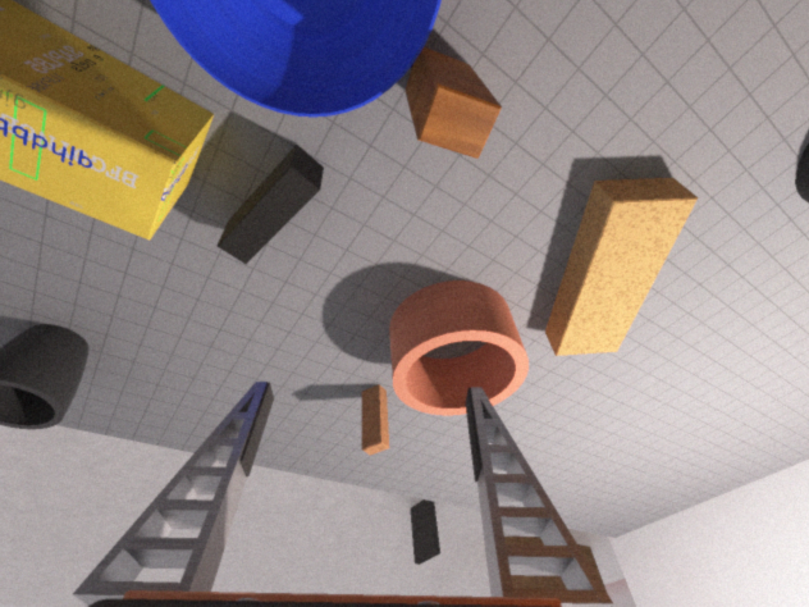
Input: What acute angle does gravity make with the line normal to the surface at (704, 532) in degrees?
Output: 90°
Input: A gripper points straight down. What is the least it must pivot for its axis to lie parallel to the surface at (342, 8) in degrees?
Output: 88°
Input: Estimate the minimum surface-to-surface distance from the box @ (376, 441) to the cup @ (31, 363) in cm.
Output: 19.8 cm
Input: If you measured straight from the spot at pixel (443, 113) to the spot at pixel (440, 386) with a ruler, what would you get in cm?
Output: 22.0 cm
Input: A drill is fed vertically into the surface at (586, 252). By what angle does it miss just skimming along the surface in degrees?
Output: 1°
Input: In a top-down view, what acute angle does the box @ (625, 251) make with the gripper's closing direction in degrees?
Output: 88°
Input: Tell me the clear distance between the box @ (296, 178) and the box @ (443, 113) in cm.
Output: 5.8 cm
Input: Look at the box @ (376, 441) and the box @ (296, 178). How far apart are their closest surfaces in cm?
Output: 16.9 cm
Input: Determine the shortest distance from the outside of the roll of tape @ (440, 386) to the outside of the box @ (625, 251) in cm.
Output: 3.1 cm
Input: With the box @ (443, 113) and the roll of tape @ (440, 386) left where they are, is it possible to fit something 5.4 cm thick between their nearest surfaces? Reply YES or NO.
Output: YES
